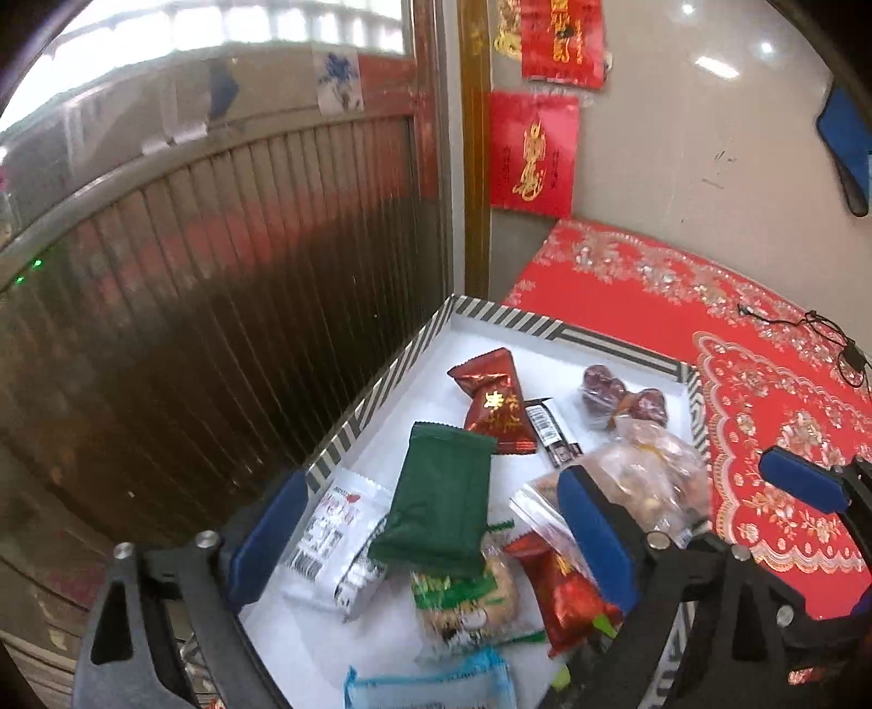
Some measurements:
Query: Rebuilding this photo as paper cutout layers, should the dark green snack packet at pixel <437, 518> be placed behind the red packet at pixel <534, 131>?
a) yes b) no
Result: b
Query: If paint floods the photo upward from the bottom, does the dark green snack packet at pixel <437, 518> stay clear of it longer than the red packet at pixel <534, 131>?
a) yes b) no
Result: b
